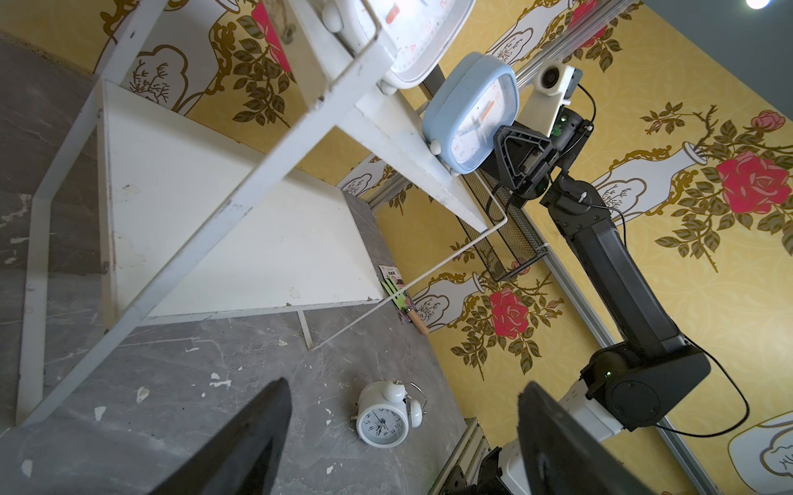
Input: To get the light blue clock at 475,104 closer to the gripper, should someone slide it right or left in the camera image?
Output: Left
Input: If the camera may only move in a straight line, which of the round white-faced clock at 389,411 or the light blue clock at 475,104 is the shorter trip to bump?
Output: The light blue clock
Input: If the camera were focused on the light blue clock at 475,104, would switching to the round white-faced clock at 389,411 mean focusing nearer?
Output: No
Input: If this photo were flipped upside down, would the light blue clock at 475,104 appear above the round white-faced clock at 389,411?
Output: No
